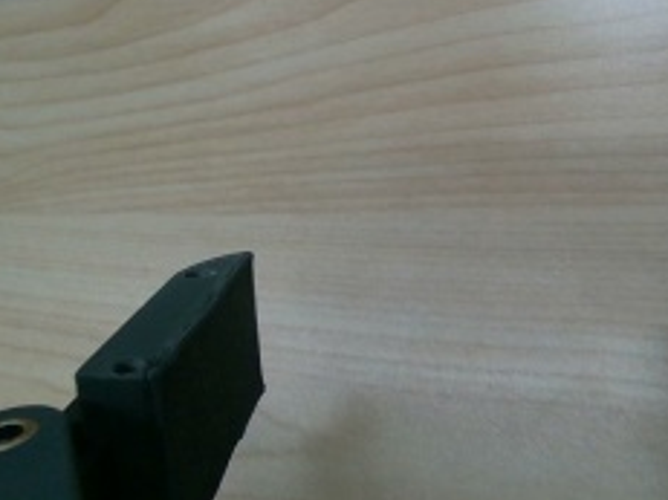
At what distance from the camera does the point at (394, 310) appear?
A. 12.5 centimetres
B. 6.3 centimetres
A
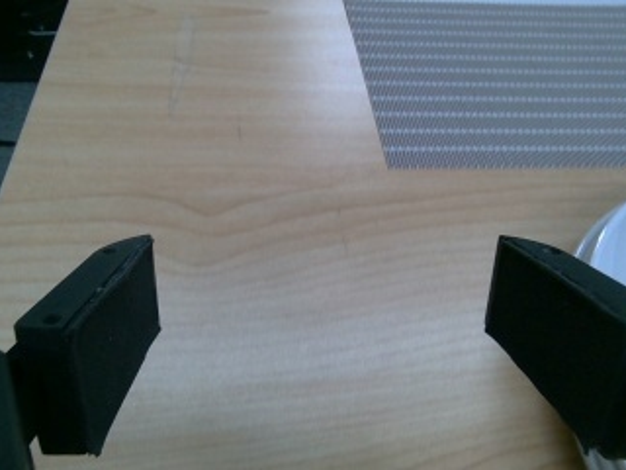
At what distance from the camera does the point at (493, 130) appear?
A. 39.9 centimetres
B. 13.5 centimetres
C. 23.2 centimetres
C
